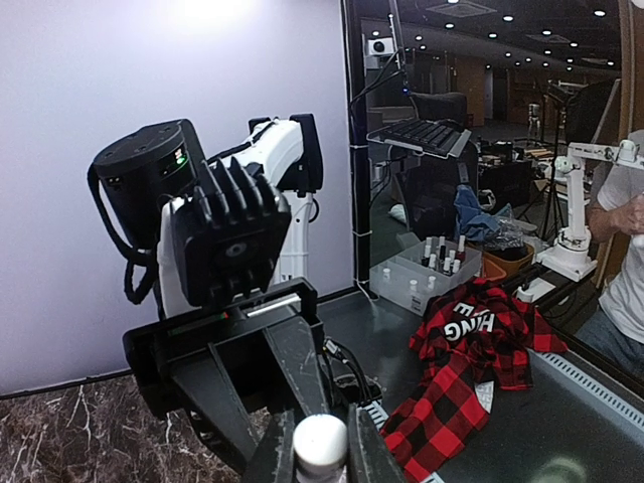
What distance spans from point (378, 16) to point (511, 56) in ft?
16.88

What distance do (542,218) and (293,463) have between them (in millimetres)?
3519

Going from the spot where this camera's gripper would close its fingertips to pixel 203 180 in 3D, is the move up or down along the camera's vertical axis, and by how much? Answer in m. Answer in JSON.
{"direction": "up", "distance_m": 0.072}

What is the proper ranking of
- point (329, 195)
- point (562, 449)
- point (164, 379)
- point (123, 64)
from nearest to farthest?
point (164, 379) < point (562, 449) < point (123, 64) < point (329, 195)

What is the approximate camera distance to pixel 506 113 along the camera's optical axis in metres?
4.40

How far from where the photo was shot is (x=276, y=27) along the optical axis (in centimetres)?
57.0

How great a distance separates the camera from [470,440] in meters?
0.43

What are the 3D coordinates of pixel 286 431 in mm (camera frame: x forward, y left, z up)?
(81, 7, -49)

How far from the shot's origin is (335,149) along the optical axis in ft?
2.35

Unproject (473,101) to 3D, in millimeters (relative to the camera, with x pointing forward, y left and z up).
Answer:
(4271, -2263, 2009)

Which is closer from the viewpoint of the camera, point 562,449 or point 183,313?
point 183,313

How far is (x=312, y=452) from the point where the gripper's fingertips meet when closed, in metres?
0.01

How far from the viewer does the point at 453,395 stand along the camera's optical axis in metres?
0.48

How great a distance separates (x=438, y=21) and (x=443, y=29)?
132mm

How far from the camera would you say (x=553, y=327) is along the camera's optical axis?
0.64 meters

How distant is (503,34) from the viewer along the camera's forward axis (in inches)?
154.84

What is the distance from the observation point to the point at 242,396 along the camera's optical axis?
6.26 inches

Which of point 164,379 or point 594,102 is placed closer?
point 164,379

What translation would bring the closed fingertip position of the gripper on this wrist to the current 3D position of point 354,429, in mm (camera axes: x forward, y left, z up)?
(-14, -8, 7)

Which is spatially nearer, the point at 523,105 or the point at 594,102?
the point at 594,102

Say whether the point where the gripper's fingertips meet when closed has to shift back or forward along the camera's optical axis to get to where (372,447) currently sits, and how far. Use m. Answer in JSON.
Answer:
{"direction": "back", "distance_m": 0.023}

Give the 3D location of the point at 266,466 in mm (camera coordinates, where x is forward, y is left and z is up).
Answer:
(64, 10, -49)

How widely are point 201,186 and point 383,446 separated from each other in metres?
0.09

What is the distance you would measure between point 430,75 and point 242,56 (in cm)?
430.1

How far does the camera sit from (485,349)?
558 millimetres

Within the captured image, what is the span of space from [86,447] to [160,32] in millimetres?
740

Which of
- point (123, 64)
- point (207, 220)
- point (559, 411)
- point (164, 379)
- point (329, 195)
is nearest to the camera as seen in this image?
point (207, 220)
